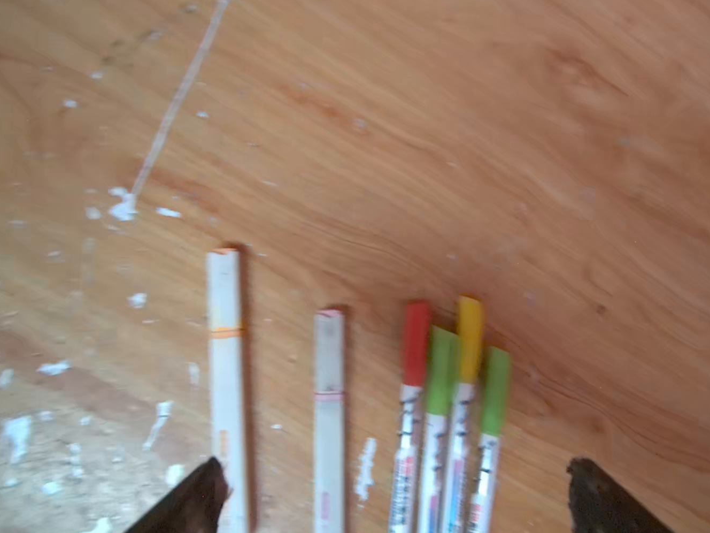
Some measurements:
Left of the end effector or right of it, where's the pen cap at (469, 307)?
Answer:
right
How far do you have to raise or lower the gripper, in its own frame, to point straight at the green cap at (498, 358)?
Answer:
down by 38mm
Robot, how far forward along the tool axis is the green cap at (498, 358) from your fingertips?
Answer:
91mm
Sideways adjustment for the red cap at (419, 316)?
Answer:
right by 15mm
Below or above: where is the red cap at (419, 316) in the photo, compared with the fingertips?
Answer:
above
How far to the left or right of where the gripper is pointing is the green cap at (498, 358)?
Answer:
right by 57mm
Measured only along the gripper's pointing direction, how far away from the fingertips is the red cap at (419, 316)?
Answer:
99mm
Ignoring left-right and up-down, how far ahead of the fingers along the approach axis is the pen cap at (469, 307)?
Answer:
104mm
